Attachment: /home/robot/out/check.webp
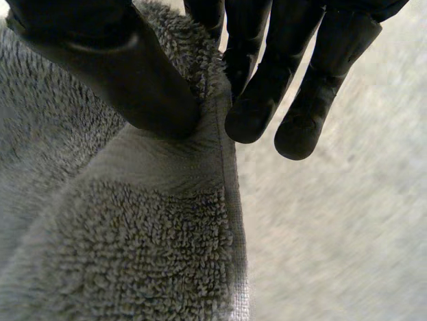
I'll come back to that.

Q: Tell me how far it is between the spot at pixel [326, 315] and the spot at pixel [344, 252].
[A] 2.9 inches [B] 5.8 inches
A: B
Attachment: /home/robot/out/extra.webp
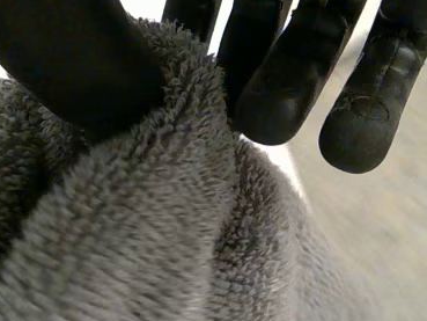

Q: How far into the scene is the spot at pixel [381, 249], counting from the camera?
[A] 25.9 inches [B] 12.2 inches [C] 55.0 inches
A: A
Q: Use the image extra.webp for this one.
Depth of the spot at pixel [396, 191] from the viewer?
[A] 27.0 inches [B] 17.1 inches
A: A
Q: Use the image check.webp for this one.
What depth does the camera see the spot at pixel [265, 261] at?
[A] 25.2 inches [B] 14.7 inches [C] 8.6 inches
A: A
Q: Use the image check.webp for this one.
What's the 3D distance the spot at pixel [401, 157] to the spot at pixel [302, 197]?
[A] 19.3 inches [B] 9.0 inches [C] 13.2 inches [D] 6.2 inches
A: B
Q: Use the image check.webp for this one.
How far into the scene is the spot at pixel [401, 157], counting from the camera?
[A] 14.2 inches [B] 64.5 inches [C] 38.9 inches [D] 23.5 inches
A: D
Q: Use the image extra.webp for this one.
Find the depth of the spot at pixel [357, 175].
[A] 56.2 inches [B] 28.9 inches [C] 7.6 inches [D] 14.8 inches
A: B
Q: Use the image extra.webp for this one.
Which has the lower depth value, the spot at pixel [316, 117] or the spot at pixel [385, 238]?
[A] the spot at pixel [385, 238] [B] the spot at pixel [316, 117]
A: A
